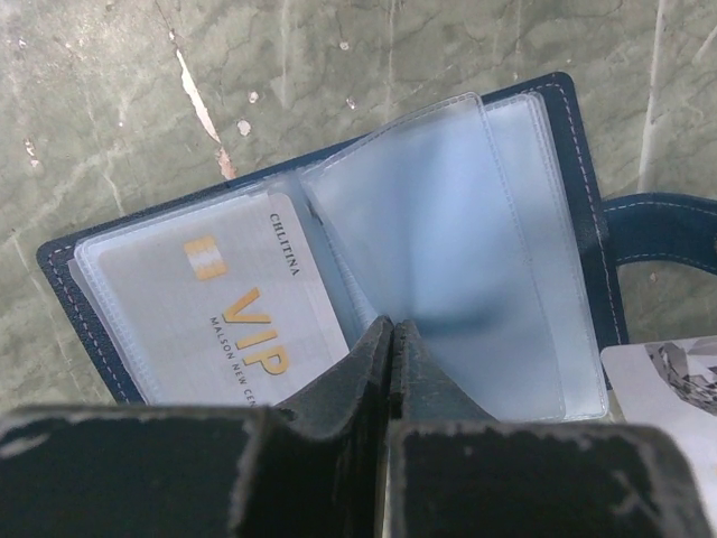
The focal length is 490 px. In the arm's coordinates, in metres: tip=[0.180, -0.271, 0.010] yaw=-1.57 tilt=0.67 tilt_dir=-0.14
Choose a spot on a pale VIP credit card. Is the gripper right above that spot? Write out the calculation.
Pale VIP credit card: at (204, 279)
Going straight down, the gripper lands at: (394, 322)
Gap right in the picture ≈ -0.054 m
Gap up in the picture ≈ 0.018 m
Picture right, in the arm's axes = (cos(yaw), sin(yaw)) = (cos(-1.57), sin(-1.57)) = (0.001, -1.000)
Picture up, in the arm's axes = (-sin(yaw), cos(yaw)) = (1.000, 0.001)
Move = gap right × picture right + gap up × picture up = -0.054 × (0.001, -1.000) + 0.018 × (1.000, 0.001) = (0.018, 0.054) m
New position = tip + move = (0.180, -0.271) + (0.018, 0.054) = (0.198, -0.217) m
Length of the move = √(0.018² + 0.054²) = 0.057 m
Lined up (within 0.02 m)? 0.057 ≥ 0.02, so no
